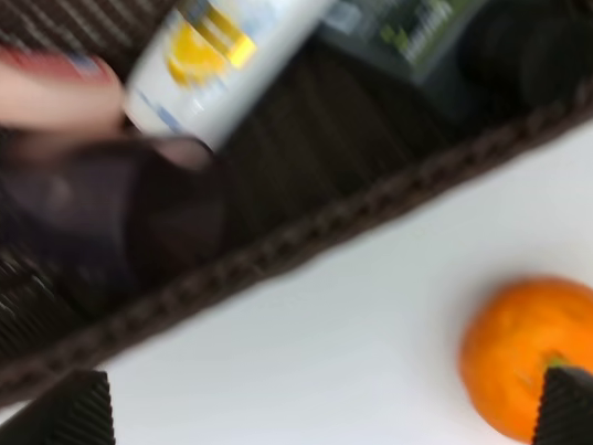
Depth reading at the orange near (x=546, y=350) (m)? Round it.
~0.27m
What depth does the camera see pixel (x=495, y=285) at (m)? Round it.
~0.32m
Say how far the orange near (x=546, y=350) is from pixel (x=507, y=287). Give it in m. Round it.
~0.05m
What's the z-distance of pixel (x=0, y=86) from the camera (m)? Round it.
~0.28m
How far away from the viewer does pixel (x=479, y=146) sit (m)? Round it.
~0.24m
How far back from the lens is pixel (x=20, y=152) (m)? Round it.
~0.29m
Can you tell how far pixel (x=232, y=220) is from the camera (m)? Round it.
~0.33m
